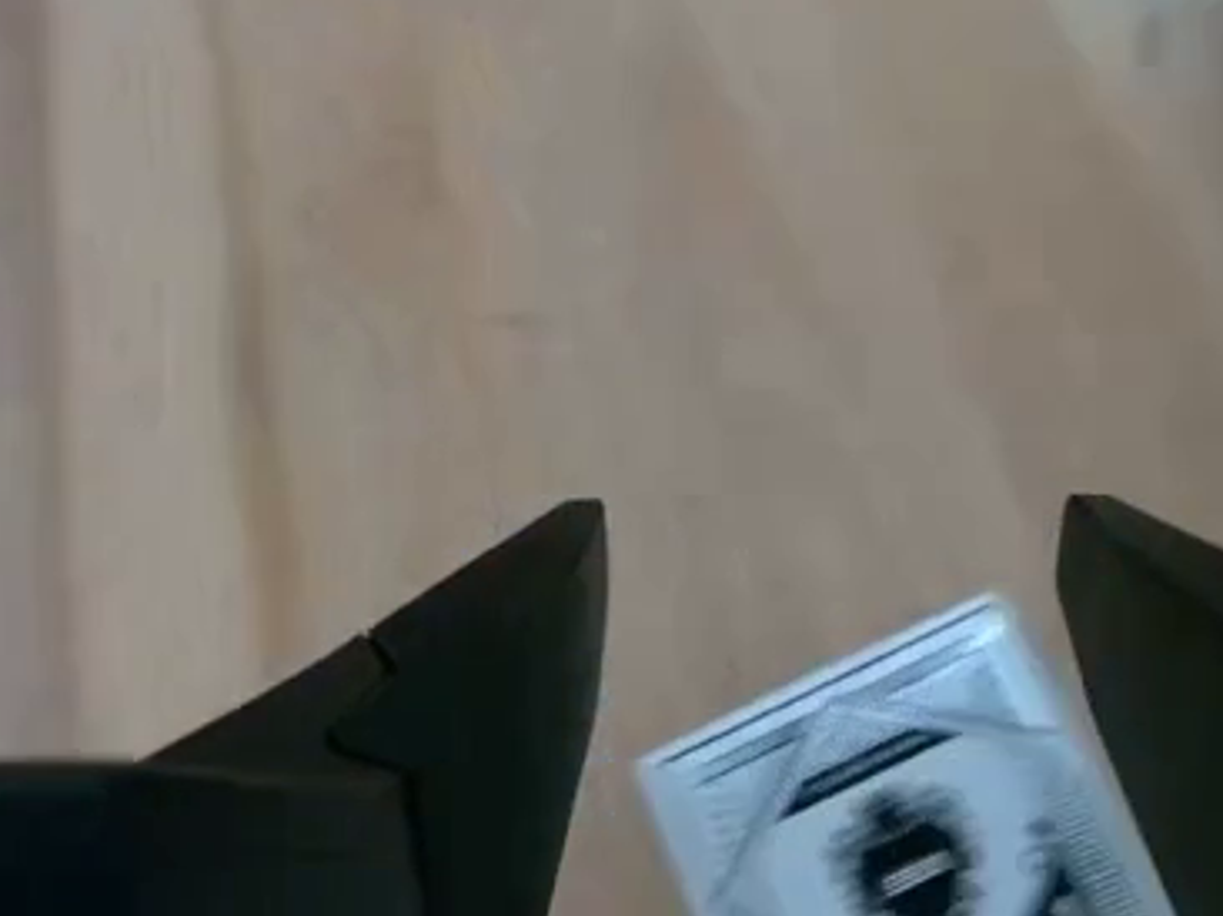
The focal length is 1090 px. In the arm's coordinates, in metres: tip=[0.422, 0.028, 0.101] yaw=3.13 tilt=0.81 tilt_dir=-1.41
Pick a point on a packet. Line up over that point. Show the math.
Packet: pixel (907, 800)
Going straight down, the gripper lands at: (876, 659)
Error right in the image ≈ 0.003 m
Error up in the image ≈ -0.021 m
Image right, in the arm's axes = (cos(yaw), sin(yaw)) = (cos(3.13), sin(3.13)) = (-1.000, 0.012)
Image up, in the arm's axes = (-sin(yaw), cos(yaw)) = (-0.012, -1.000)
Move = error right · image right + error up · image up = 0.003 · (-1.000, 0.012) + (-0.021) · (-0.012, -1.000) = (-0.003, 0.021) m
New position = tip + move = (0.422, 0.028) + (-0.003, 0.021) = (0.419, 0.049) m
Length of the move = √((-0.003)² + 0.021²) = 0.021 m
Lined up before moving (within 0.02 m)? 0.021 ≥ 0.02, so no
